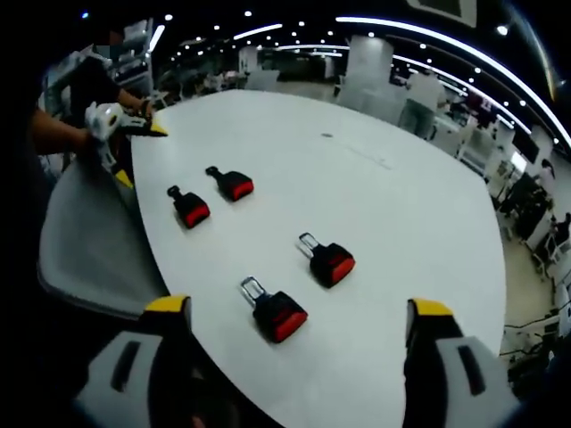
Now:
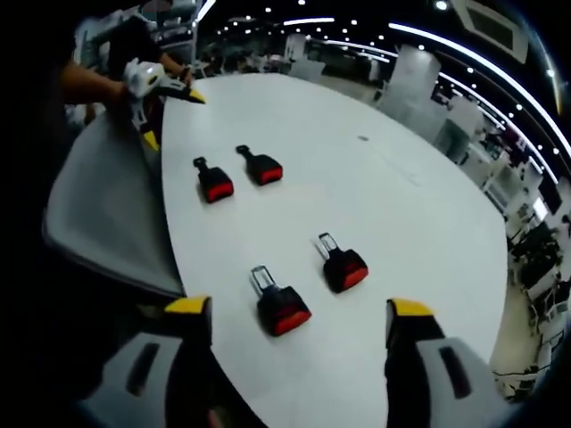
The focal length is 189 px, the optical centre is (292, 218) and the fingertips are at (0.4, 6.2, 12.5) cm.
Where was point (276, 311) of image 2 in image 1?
[272, 318]
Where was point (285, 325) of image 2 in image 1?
[284, 330]
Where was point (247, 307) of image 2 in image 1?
[245, 319]
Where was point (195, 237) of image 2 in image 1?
[182, 263]
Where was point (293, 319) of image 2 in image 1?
[291, 322]
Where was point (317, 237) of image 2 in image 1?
[297, 239]
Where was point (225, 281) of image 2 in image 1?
[217, 299]
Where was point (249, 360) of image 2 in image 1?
[258, 370]
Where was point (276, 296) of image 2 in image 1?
[269, 303]
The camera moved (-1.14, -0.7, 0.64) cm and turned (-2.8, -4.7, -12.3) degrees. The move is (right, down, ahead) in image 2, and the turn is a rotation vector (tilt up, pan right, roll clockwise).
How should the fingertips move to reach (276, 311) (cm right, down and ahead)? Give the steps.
Same point in image 1: (272, 318)
Lens distortion: small
Without the rotation = (272, 318) rotated by (2.8, 4.7, 12.3) degrees = (269, 301)
Disparity in y = 301 - 311 = -10 px
Pixels from centre = 301 - 218 = 83 px
Depth = (focal length * move down - pixels from centre * move ahead) / disparity = (189 * (-0.7) - 83 * 0.64) / (-10) = (-132.3 - 53.12) / (-10) = -185.42 / (-10) = 18.5 cm
Right of the camera ≈ -1.7 cm
Down from the camera ≈ 10.0 cm
Offset = (right, down, depth) - fingertips = (-1.7, 10.0, 18.5) - (0.4, 6.2, 12.5) = (-2.1, 3.8, 6.0) cm
Between the fingers? no
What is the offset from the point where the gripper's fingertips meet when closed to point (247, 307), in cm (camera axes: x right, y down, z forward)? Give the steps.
Same point in image 1: (245, 319)
Lens distortion: too large to triangulate
Depth by eye ≈ 20.4 cm
Right of the camera ≈ -5.3 cm
Down from the camera ≈ 10.6 cm
Offset = (right, down, depth) - fingertips = (-5.3, 10.6, 20.4) - (0.4, 6.2, 12.5) = (-5.7, 4.4, 7.9) cm
Between the fingers? no
